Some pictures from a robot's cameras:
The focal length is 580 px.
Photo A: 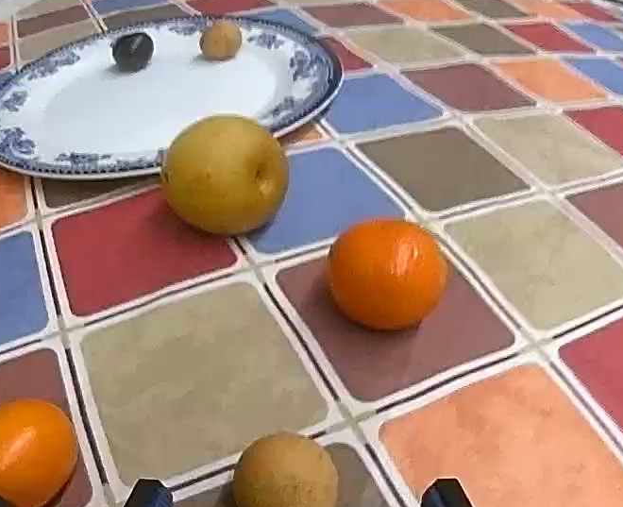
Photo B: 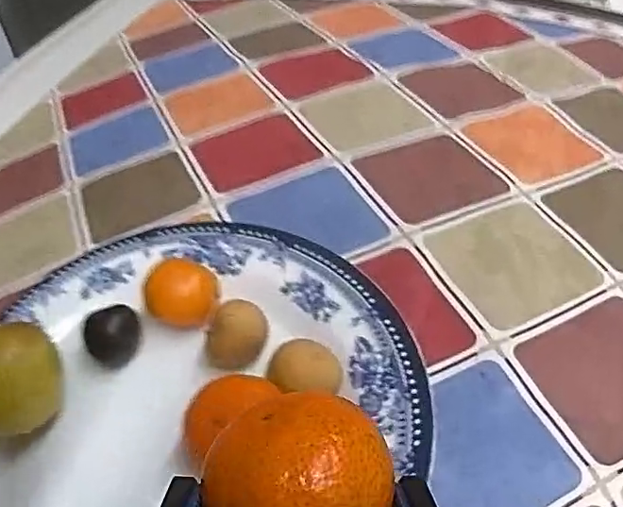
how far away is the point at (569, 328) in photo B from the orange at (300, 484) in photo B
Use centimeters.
18.1 cm.
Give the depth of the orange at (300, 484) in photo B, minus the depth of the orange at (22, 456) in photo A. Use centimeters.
-3.2 cm.
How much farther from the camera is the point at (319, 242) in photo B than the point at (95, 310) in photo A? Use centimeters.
8.6 cm.
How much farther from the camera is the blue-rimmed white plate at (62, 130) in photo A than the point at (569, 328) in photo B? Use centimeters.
6.3 cm.
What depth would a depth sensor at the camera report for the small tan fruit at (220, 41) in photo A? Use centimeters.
35.7 cm.
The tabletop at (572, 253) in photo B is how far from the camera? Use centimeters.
27.1 cm.
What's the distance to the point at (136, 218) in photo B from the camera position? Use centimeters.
32.4 cm.
